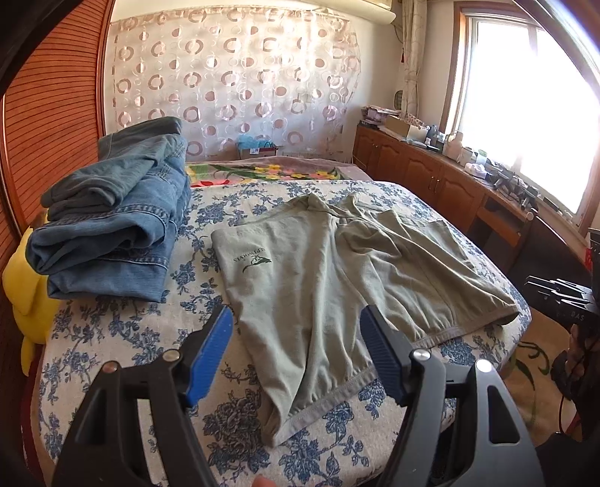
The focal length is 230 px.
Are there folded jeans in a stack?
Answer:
Yes, folded jeans are stacked on the left side of the table or bed surface.
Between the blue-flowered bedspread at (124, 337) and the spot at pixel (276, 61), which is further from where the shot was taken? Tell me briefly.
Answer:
Looks like the spot at pixel (276, 61).
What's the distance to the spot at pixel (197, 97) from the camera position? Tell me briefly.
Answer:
Somewhere near 1.493 m.
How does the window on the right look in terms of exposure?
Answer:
It is overexposed, appearing almost pure white from the bright daylight.
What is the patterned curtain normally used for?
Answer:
It is normally used to cover a window or opening for privacy or to block light.
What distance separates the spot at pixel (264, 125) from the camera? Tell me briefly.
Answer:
The camera is 1.858 m from the spot at pixel (264, 125).
